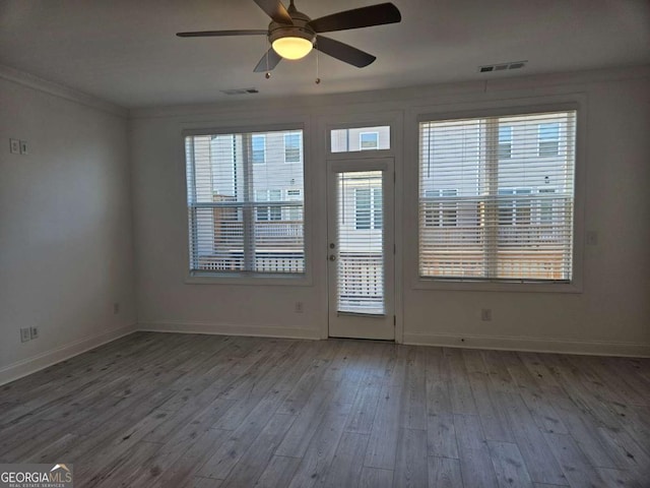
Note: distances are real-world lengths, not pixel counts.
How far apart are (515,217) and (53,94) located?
190 inches

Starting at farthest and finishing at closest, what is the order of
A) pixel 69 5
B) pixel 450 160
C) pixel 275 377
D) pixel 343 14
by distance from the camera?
pixel 450 160
pixel 275 377
pixel 69 5
pixel 343 14

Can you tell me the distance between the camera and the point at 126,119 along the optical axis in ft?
15.9

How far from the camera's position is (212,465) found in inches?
88.1

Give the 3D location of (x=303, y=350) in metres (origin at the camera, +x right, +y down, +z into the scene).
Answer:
(-0.23, 1.14, 4.17)

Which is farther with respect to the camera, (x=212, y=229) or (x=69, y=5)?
(x=212, y=229)

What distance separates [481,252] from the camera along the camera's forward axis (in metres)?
4.09

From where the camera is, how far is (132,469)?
7.24 ft

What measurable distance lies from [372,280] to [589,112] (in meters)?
2.71

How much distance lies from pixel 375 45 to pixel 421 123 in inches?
51.5

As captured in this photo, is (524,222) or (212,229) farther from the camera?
(212,229)

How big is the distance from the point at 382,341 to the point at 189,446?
246 centimetres

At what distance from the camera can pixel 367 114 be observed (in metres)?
4.28

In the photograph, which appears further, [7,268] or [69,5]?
[7,268]

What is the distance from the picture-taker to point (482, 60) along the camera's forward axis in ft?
11.1

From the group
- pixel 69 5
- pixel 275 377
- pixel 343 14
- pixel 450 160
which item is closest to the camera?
pixel 343 14

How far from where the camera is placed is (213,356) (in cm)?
402

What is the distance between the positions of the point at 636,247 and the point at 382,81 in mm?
2954

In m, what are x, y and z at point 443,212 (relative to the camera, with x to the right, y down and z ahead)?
(1.27, -0.33, 4.16)

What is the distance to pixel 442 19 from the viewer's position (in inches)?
105

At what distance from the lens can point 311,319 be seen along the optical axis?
14.9 feet

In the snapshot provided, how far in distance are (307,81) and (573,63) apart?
246 centimetres

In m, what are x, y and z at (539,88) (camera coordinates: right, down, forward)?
(2.13, -1.54, 3.85)
